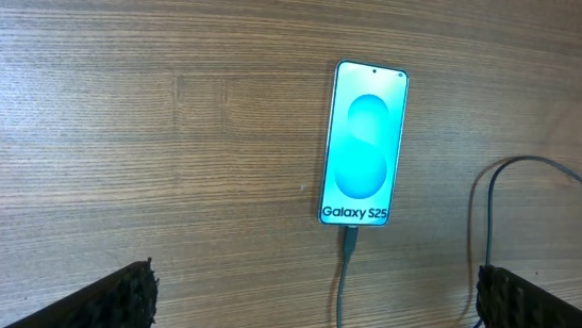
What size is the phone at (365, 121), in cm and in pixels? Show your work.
Actual size ~ 14.5 cm
Edges: (352, 224), (373, 65)
Size in pixels = sqrt((373 - 352)**2 + (224 - 65)**2) = 160 px
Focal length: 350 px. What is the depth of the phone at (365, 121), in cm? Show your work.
Depth = focal length * actual size / size in pixels = 350 * 14.5 / 160 = 31.7 cm
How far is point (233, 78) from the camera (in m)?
0.281
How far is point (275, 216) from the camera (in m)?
0.306
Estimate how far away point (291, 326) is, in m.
0.325
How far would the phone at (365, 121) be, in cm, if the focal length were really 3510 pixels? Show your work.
Depth = focal length * actual size / size in pixels = 3510 * 14.5 / 160 = 318.1 cm
